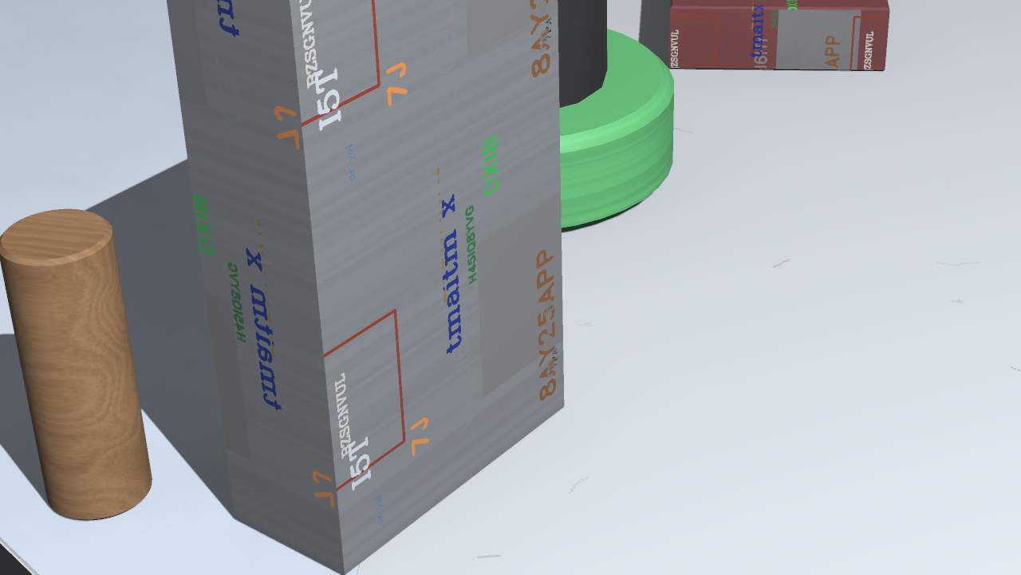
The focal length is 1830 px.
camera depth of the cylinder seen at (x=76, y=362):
449 mm
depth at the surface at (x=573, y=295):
567 mm
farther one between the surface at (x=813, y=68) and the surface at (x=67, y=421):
the surface at (x=813, y=68)
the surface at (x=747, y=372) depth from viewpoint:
527 mm
